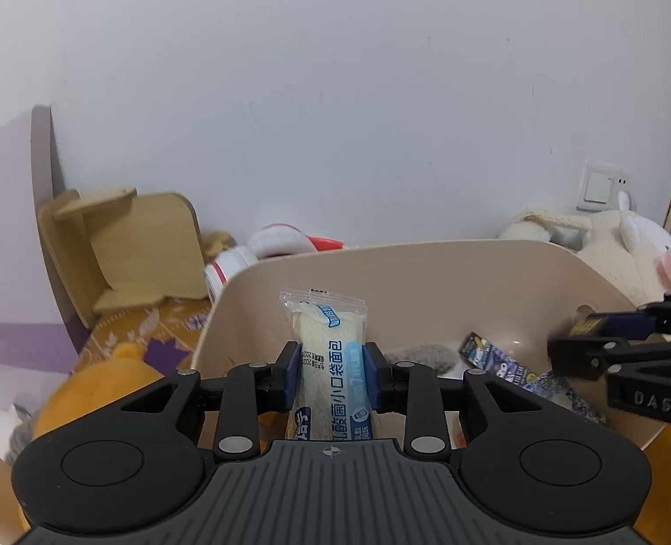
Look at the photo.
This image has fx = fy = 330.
Identify the one closer to the camera: the wooden stand at (128, 247) or the bin at (421, 265). Reply in plain English.
The bin, it seems.
Identify the one closer to the camera: the red-and-white toy at (281, 243) or the orange plush at (101, 379). Reply in plain English.
The orange plush, it seems.
Identify the one closer to the camera: point (329, 388) or point (150, 170). Reply in plain English.
Point (329, 388), it seems.
Identify the one closer to the camera: the bread packet at (327, 370) or point (315, 165). Reply in plain English.
The bread packet at (327, 370), it seems.
Identify the one closer to the camera: point (510, 152) or point (177, 412). Reply in plain English.
Point (177, 412), it seems.
Let me know the depth of point (83, 188). Reply in plain English.
Maybe 34.1 cm.
